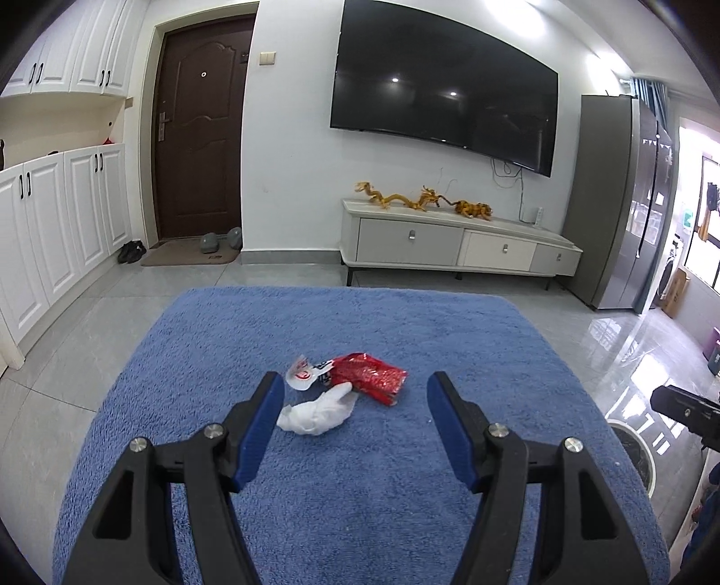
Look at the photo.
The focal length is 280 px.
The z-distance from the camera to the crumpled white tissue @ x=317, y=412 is 208mm.
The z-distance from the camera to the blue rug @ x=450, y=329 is 368mm.
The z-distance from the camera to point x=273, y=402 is 101mm.
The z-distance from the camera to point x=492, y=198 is 1610mm.
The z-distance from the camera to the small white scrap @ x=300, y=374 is 247mm.
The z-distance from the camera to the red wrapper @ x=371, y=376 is 258mm.
